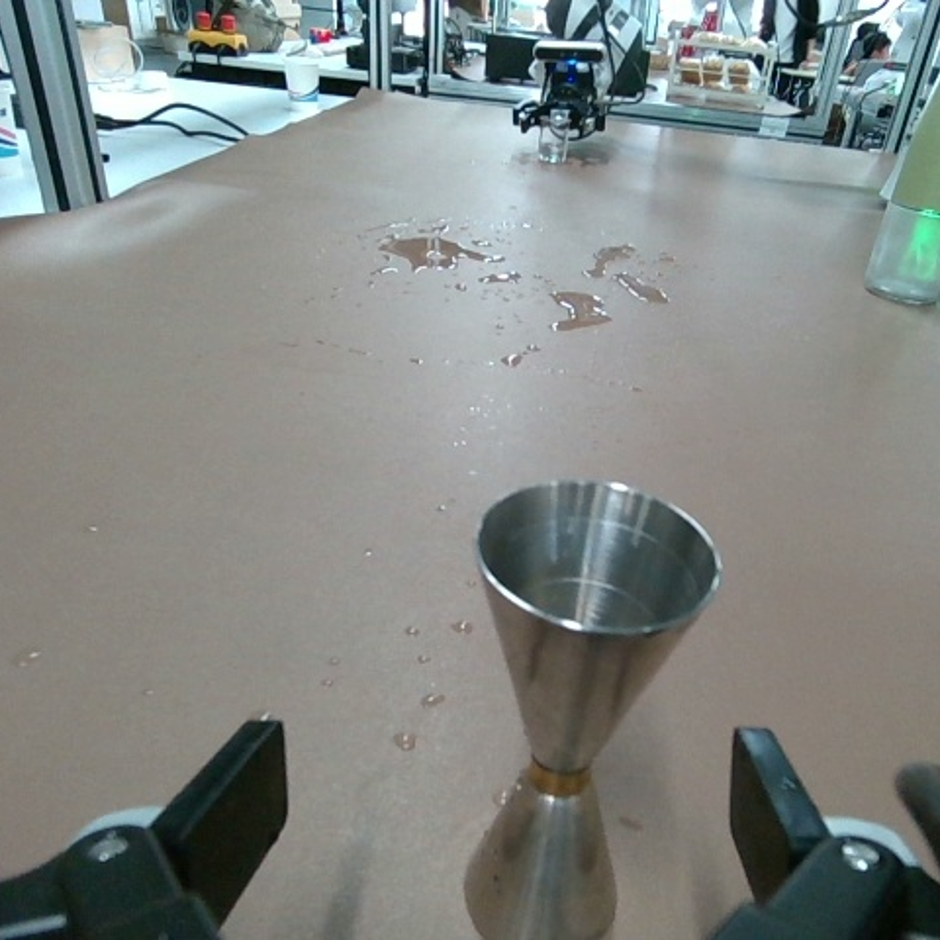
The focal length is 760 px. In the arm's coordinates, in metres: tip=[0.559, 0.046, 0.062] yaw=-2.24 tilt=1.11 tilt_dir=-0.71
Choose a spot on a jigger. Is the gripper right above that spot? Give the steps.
Jigger: at (590, 745)
Spot straight below the gripper: (508, 765)
Gap right in the picture: about 0.017 m
Gap up in the picture: about -0.001 m
Picture right, in the arm's axes = (cos(yaw), sin(yaw)) = (cos(-2.24), sin(-2.24)) = (-0.620, -0.784)
Picture up, in the arm's axes = (-sin(yaw), cos(yaw)) = (0.784, -0.620)
Move = gap right * picture right + gap up * picture up = 0.017 * (-0.620, -0.784) + (-0.001) * (0.784, -0.620) = (-0.011, -0.013) m
New position = tip + move = (0.559, 0.046) + (-0.011, -0.013) = (0.548, 0.033) m
Length of the move = sqrt((-0.011)^2 + (-0.013)^2) = 0.017 m
Lined up (within 0.02 m)? 0.017 < 0.02, so yes
